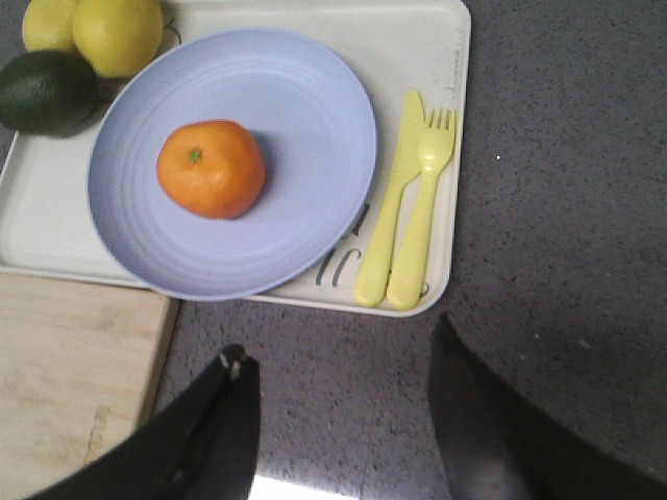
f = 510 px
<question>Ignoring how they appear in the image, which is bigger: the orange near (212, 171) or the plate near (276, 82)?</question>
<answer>plate</answer>
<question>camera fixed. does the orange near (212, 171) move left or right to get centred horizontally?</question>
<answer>right</answer>
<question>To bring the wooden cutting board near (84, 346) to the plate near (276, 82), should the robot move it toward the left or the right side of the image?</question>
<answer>right</answer>
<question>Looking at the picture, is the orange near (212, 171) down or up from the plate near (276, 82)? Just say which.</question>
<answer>down</answer>
